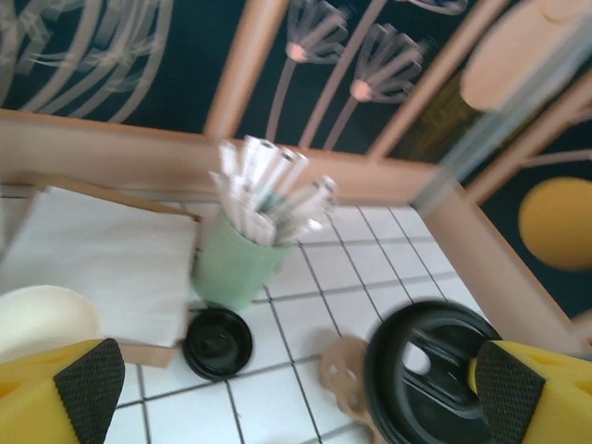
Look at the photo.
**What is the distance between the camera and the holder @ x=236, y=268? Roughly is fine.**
18 in

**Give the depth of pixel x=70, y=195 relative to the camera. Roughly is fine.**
19 in

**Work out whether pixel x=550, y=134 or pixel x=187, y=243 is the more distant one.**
Pixel x=550, y=134

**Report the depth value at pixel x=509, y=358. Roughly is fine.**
3 in

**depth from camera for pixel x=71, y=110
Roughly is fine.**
18 in

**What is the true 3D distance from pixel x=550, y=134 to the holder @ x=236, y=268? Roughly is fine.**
28 in

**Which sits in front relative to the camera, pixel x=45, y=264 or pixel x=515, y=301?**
Pixel x=45, y=264

